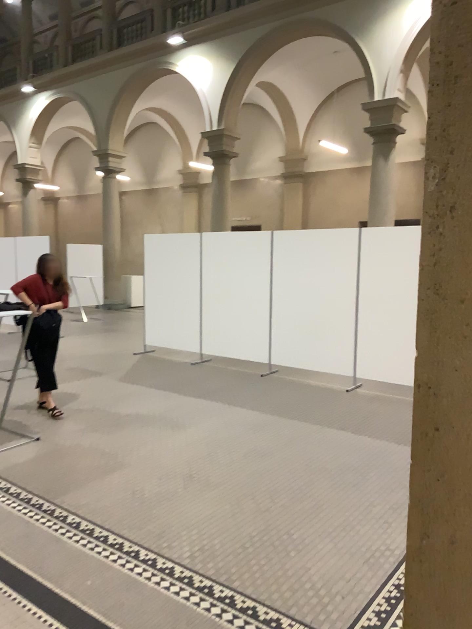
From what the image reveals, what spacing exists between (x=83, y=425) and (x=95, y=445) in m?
0.54

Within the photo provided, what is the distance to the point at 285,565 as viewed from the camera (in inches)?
104

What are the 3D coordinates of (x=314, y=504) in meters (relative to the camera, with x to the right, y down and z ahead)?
(0.50, 1.24, 3.32)

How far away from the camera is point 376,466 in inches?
154

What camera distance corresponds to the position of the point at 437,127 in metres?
0.69

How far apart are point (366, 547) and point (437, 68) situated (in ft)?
8.80

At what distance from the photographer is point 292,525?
10.00 ft

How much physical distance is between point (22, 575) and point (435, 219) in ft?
8.64

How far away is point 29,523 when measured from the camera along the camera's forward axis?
304 cm

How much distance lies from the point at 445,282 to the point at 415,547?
0.38 m

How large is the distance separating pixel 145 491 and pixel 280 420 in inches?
71.7

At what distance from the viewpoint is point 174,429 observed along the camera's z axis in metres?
4.64

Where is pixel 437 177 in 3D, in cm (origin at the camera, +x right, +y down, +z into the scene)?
(27, -18, 70)

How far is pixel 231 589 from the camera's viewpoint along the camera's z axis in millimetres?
2441

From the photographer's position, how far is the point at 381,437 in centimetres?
453

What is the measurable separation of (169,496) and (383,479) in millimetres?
1495

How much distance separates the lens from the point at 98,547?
2.79 metres

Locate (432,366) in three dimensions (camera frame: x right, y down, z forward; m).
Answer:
(0.27, 0.08, 0.72)
